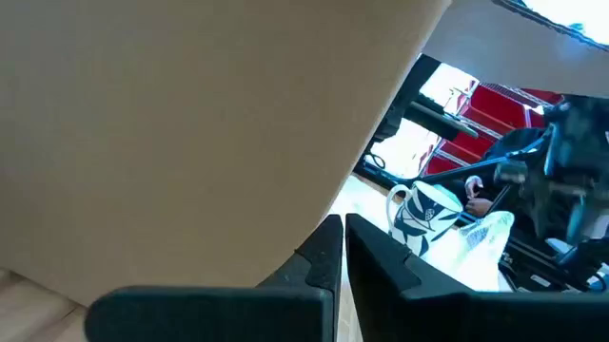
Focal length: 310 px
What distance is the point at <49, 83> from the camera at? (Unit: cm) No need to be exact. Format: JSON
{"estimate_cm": 15}
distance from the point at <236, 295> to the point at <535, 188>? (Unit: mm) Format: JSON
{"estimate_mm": 564}
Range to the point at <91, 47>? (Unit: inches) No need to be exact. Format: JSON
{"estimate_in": 6}
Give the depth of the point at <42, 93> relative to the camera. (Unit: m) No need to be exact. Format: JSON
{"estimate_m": 0.15}
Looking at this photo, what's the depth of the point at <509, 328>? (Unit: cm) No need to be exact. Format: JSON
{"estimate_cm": 4}
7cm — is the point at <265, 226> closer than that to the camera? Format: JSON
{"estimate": false}
